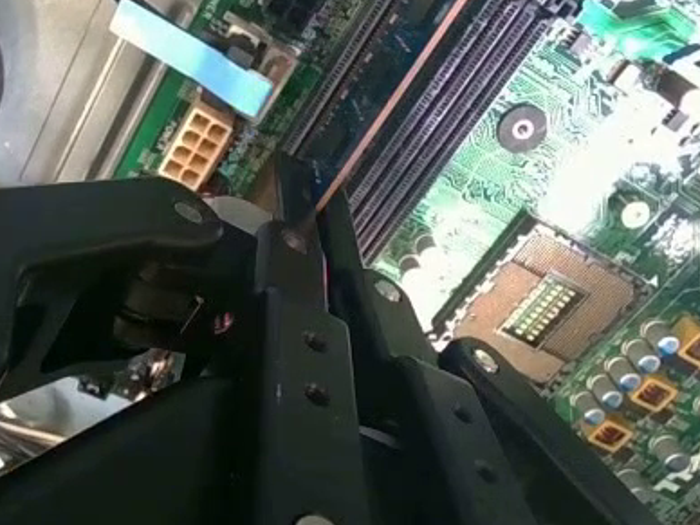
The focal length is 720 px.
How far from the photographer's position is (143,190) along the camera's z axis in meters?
0.108

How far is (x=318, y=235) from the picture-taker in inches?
5.10

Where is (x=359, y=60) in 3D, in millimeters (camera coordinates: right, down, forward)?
(2, -45, 157)

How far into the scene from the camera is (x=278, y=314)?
9.4cm

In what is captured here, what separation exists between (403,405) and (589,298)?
4.74 inches

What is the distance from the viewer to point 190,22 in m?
0.154

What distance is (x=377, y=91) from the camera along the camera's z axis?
162mm

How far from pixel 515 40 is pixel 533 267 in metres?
0.063

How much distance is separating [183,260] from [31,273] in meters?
0.026

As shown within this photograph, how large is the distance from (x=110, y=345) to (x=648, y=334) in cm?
15.9

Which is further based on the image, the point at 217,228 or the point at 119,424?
the point at 217,228

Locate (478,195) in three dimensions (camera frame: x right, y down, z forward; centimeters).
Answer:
(3.2, -1.7, 18.3)

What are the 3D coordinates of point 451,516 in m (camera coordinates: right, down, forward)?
(0.010, 0.026, 0.077)

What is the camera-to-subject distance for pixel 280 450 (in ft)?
0.235

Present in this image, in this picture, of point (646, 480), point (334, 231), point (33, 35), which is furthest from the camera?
point (646, 480)

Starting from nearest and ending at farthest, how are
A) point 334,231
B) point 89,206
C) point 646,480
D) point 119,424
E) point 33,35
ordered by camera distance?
point 119,424 < point 89,206 < point 334,231 < point 33,35 < point 646,480

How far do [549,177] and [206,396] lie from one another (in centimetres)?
12.4

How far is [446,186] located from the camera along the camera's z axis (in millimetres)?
181

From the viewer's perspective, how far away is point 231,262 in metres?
0.112

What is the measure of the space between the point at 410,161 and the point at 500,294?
49 millimetres

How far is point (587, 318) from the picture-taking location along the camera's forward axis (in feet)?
0.670

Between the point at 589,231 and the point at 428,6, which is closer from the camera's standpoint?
the point at 428,6

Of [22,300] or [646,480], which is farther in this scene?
[646,480]
